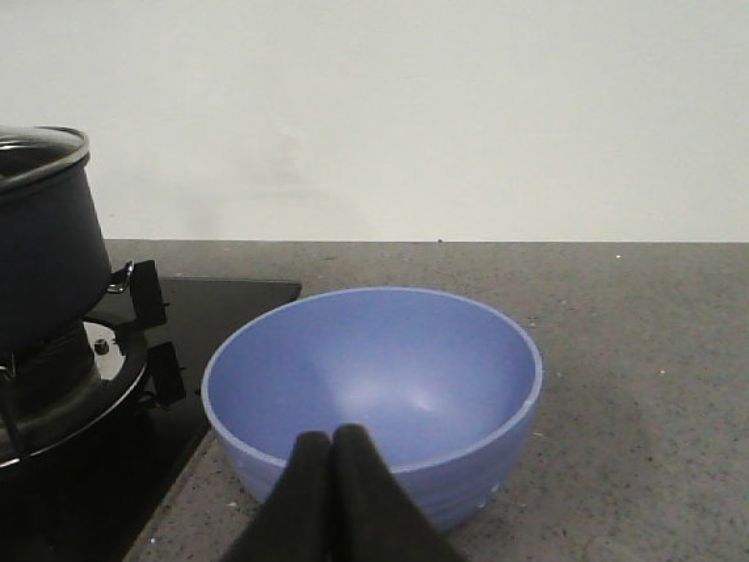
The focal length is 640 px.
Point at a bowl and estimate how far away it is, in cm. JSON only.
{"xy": [424, 367], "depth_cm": 35.4}
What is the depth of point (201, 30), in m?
0.550
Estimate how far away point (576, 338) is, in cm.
42.3
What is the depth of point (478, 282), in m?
0.507
